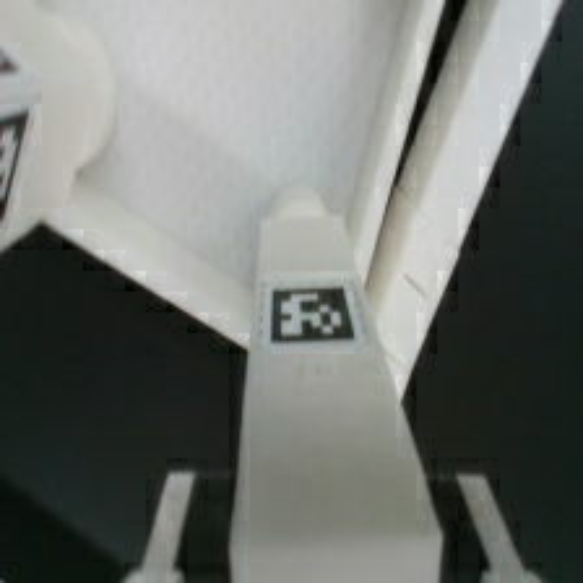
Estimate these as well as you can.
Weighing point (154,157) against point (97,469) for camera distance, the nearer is point (154,157).
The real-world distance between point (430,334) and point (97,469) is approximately 0.173 m.
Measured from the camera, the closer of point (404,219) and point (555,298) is point (404,219).
